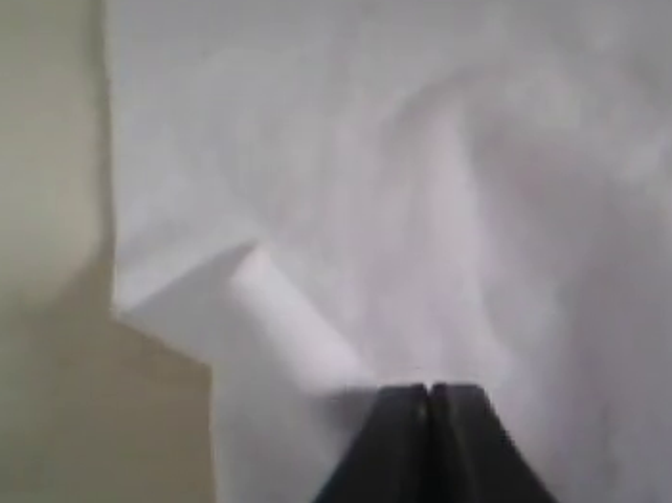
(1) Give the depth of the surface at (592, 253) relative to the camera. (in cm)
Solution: 16.7
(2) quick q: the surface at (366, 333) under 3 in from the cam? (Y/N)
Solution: N
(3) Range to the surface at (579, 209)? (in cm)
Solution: 16.6
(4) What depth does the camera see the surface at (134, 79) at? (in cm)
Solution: 17.5
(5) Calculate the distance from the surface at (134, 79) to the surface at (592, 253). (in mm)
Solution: 89
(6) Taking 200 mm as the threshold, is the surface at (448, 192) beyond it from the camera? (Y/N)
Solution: N
